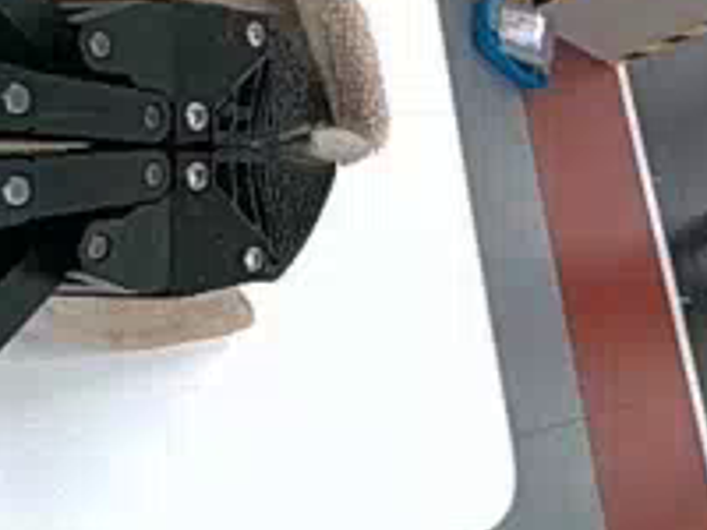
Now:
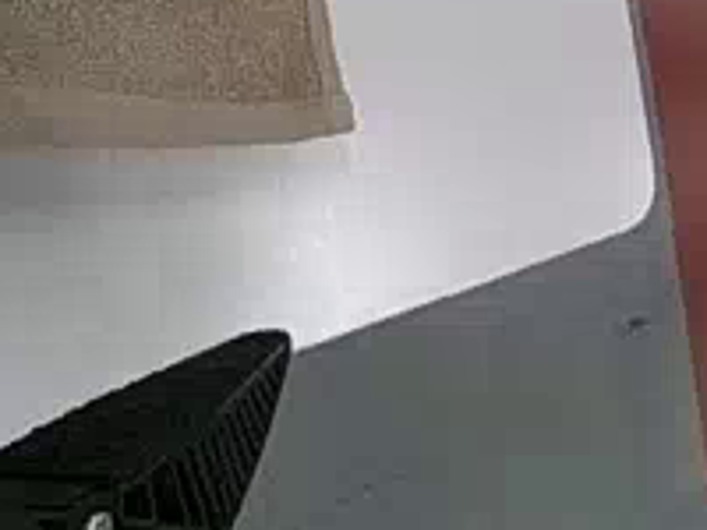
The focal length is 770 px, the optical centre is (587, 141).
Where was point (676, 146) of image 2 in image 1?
[600, 407]
